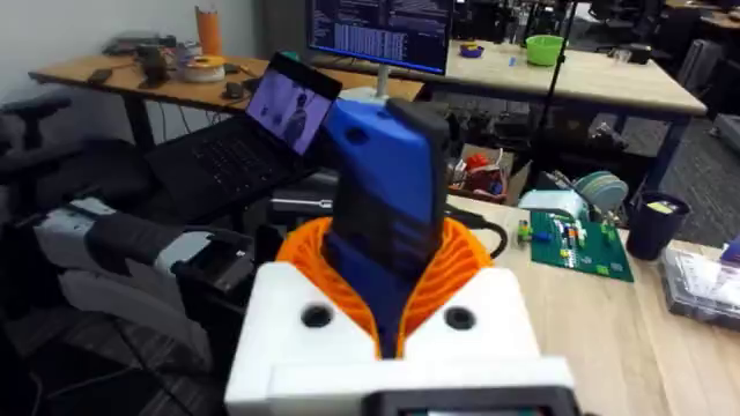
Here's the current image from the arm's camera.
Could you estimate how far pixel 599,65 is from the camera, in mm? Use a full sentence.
Relative to the camera, pixel 599,65 sits at a depth of 2387 millimetres.
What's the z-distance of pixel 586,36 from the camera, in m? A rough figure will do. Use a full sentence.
The z-distance from the camera to pixel 586,36 is 5.99 metres.
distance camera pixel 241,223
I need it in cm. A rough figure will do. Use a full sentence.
The distance from the camera to pixel 241,223 is 98 centimetres.
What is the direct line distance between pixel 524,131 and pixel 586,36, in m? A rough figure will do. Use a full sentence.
Between pixel 524,131 and pixel 586,36, the distance is 4.29 metres.
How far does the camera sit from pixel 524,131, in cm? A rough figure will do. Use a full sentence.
From where the picture was taken, pixel 524,131 is about 273 centimetres away.
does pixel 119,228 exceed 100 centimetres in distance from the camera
No
